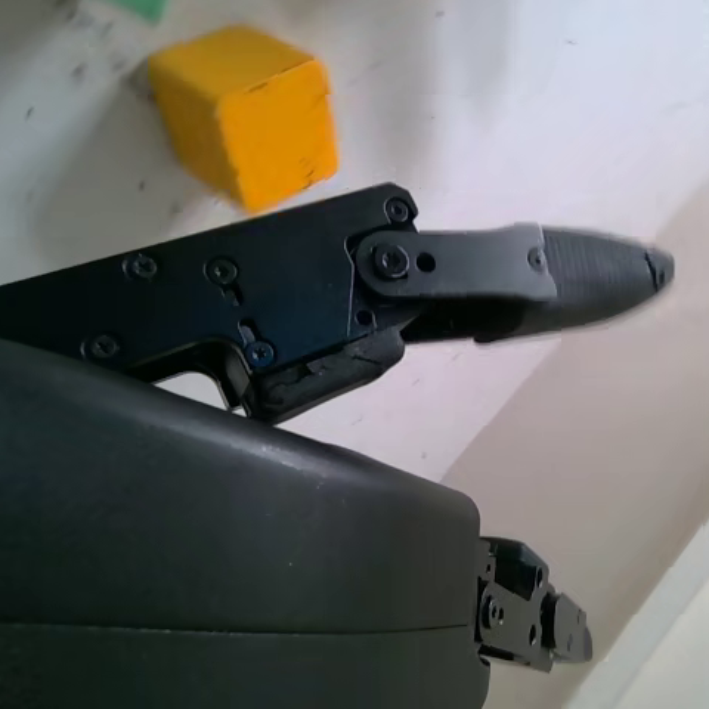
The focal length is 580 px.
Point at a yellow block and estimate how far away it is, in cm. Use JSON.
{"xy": [240, 95], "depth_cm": 19.6}
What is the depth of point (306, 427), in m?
0.43
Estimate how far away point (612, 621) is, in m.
0.65
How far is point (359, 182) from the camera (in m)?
0.33
